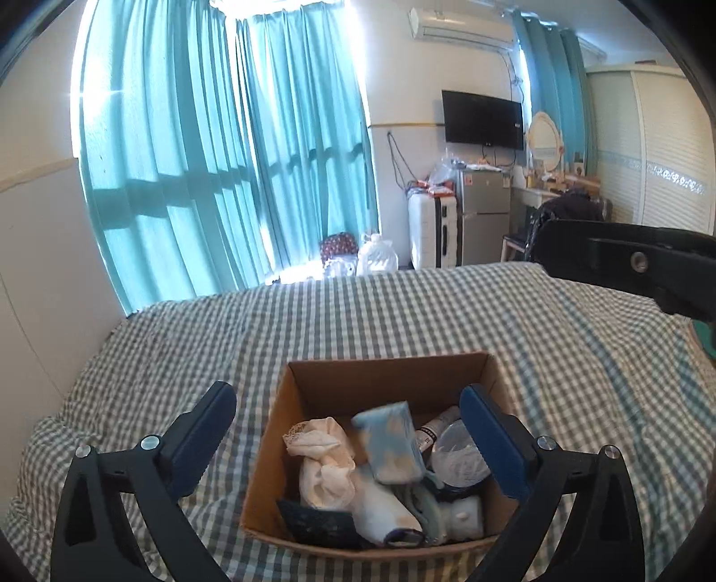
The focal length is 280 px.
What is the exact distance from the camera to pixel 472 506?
0.590 ft

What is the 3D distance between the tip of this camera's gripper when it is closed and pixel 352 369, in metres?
0.15

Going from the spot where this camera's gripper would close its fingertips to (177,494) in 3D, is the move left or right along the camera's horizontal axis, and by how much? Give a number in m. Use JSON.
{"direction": "left", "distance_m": 0.050}

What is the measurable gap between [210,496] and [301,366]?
201 mm

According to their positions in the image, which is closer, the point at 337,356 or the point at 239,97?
the point at 337,356

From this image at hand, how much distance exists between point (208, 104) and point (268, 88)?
751 millimetres

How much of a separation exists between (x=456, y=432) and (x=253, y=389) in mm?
288

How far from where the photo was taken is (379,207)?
2.03 meters

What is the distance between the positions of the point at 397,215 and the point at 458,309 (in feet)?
5.75

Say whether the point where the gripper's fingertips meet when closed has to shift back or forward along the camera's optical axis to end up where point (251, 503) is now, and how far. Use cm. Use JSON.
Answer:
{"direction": "forward", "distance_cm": 3.7}

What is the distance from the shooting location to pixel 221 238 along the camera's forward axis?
128.2cm

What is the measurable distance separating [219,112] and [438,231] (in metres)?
1.60

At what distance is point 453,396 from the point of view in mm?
291

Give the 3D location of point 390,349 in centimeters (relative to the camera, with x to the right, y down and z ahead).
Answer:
(6.5, 6.5, 41.4)

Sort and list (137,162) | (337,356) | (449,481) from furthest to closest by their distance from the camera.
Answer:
(137,162)
(337,356)
(449,481)

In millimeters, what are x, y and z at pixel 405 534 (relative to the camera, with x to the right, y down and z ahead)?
(44, 174, 154)

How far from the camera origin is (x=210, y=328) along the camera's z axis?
518 mm

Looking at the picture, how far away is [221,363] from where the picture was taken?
424 mm

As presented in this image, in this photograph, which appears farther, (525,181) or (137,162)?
(525,181)

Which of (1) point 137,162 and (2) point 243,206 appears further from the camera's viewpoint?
(2) point 243,206

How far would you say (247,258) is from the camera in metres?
1.69

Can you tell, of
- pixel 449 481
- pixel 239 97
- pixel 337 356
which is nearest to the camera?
pixel 449 481

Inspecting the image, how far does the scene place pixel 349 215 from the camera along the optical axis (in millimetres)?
2197

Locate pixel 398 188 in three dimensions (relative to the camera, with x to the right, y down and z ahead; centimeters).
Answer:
(38.8, -90.2, 194.3)

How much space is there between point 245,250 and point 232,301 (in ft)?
3.92

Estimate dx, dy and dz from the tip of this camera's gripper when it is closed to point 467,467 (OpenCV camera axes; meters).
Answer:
(0.105, 0.105, 0.064)

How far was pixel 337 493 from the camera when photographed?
0.621ft
